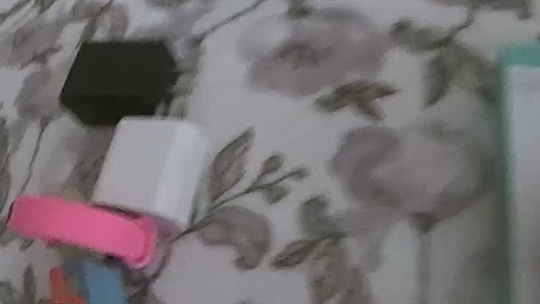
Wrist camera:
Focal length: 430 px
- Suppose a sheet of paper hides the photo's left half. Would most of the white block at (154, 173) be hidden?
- yes
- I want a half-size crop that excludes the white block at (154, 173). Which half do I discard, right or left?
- left
